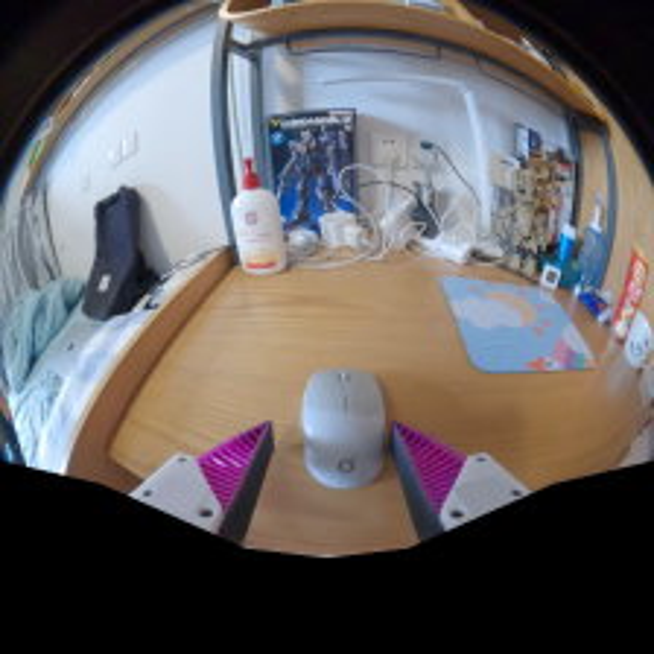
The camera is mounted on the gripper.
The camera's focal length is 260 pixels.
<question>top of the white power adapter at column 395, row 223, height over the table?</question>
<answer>10.4 centimeters</answer>
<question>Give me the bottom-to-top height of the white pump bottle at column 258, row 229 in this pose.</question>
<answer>15.9 centimeters</answer>
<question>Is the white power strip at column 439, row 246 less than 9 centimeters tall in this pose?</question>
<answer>Yes</answer>
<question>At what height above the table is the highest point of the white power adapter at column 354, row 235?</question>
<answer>4.6 centimeters</answer>
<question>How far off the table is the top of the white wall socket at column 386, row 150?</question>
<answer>23.9 centimeters</answer>
